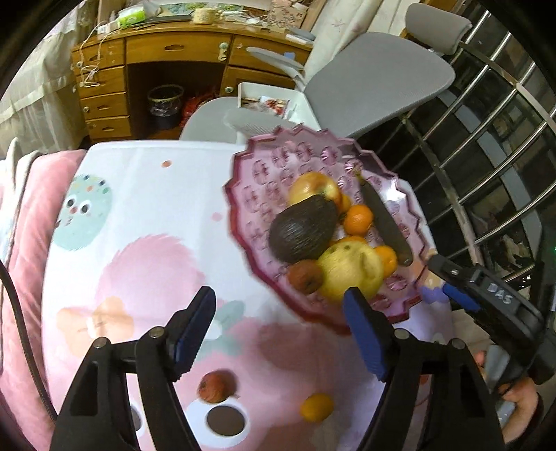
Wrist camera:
[request] Does the dark avocado at (300, 233) fit in 50 millimetres of space side to side? Write 1 for yes and 0 for no.
[reply] 0
[request] From this vantage point, how far off is the red apple at (311, 184), in millimeters? No need to be exact. Just the number.
[reply] 240
[request] please estimate depth for the dark avocado at (300, 233)
I need it in millimeters. No need to be exact. Just the number.
[reply] 188
[request] Work out how far the small yellow fruit at (317, 407) is from the camera's viewpoint. I need it in millimeters. No need to be exact. Just the number.
[reply] 163
[request] Kindly provide the distance between the red apple at (311, 184) and the small yellow fruit at (317, 407). I need it in millimeters. No need to be exact. Just the number.
[reply] 247
